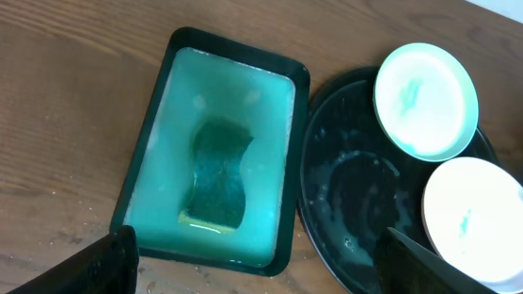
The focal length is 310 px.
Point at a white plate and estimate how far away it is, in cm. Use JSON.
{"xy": [425, 93], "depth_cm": 48.3}
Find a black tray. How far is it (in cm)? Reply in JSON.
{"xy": [364, 180], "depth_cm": 42.3}
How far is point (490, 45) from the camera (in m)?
0.604
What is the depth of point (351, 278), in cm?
37.6
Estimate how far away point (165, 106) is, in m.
0.374
